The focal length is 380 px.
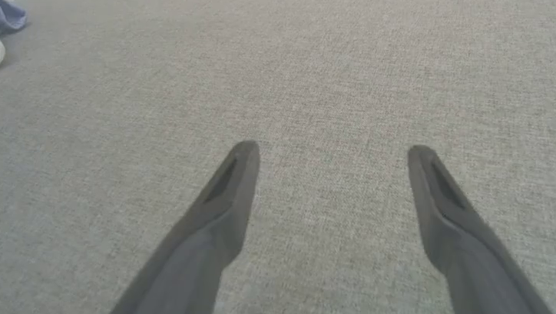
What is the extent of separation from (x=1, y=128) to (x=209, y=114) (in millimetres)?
125

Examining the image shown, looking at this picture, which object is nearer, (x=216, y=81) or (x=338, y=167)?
(x=338, y=167)

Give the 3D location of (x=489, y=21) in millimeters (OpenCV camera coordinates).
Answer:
(127, -80, 207)

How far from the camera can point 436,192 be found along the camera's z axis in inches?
3.47

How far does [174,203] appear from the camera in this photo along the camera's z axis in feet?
0.521

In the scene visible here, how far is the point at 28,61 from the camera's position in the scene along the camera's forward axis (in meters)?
0.289

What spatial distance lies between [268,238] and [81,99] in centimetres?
15.6

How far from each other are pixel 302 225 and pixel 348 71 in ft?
0.310

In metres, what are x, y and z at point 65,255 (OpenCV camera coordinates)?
(-0.078, 0.036, 0.154)

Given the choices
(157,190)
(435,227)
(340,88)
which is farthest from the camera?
(340,88)

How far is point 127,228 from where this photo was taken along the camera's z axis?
155 mm

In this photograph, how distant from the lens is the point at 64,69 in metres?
0.264

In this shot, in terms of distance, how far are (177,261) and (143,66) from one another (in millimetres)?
197

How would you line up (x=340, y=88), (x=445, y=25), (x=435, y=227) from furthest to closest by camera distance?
(x=445, y=25) → (x=340, y=88) → (x=435, y=227)

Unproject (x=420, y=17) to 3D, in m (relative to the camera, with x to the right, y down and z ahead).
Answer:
(0.090, -0.087, 0.223)

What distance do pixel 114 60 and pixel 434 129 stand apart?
0.692 feet

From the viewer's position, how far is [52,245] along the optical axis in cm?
15.8

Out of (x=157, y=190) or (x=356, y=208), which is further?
(x=157, y=190)

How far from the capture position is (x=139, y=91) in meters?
0.223

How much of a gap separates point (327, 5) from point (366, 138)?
0.473ft

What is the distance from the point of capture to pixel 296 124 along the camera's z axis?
0.175 m

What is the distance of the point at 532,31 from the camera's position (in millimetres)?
193

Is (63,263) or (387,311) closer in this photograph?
(387,311)
